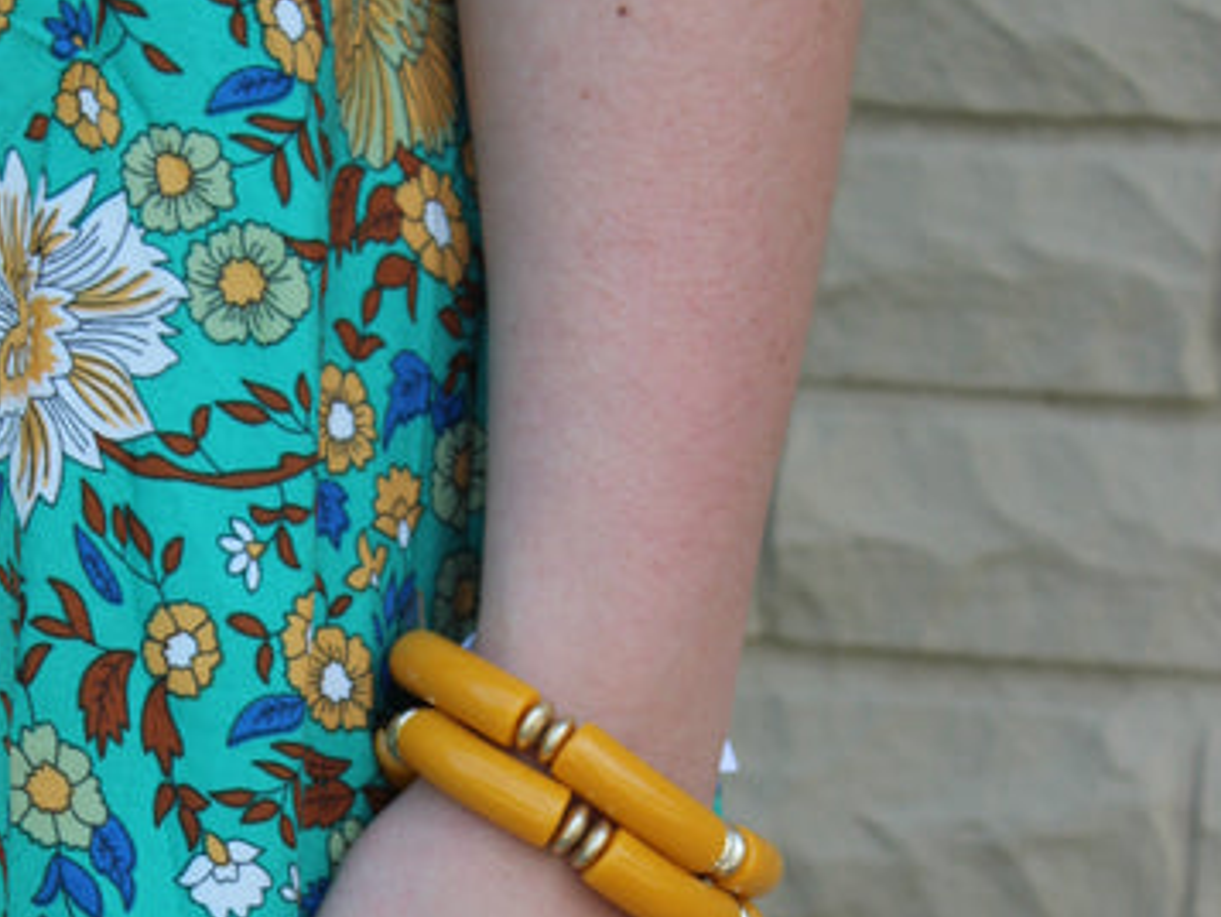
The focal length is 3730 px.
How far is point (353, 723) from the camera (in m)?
0.69
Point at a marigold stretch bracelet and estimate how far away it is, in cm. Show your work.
Position in the image: (586, 761)
Opposite edges: (398, 641), (771, 884)
Size in pixels = √((771 - 398)² + (884 - 641)²) = 445 px
Real size ≈ 8.0 cm
Distance = focal length × real size / size in pixels = 3730 × 8.0 / 445 = 67.1 cm
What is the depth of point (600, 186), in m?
0.69
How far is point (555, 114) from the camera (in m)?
0.70
